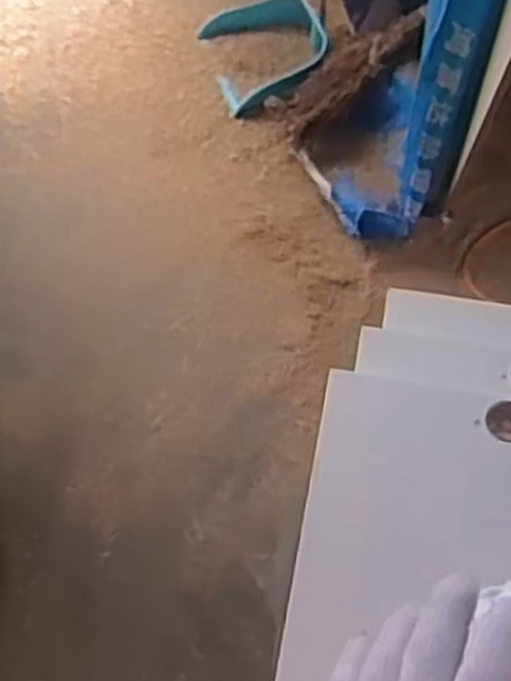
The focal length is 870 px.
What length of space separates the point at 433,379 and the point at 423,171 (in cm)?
123.0

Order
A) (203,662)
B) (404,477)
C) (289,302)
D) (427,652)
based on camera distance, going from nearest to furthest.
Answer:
(427,652) < (404,477) < (203,662) < (289,302)

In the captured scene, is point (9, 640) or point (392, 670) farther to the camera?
point (9, 640)

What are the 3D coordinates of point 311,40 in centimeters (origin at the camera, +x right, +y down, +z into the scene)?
(14.1, -75.8, 224.4)

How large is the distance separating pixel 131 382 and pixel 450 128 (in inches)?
33.47

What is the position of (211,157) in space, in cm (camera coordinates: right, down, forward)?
(-10.8, -44.8, 215.1)

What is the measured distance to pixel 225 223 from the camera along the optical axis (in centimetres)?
205.4

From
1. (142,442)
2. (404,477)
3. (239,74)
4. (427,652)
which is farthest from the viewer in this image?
(239,74)

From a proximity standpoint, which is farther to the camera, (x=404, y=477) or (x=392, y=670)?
(x=404, y=477)

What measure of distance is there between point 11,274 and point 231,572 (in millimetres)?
852

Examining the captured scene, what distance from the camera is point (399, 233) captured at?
1.986 metres

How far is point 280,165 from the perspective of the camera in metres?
2.120

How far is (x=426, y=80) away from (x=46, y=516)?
1.146m

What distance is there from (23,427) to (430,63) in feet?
3.573

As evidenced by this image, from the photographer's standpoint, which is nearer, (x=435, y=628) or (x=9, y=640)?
(x=435, y=628)

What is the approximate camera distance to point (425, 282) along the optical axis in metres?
1.935

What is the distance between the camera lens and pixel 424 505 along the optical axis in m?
0.700

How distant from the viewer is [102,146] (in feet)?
7.206

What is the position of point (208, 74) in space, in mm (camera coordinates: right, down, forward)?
(-124, -692, 2300)

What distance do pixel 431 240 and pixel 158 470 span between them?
837 millimetres

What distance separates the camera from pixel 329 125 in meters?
2.131

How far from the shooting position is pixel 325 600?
2.108 ft

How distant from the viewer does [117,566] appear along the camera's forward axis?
1622 mm
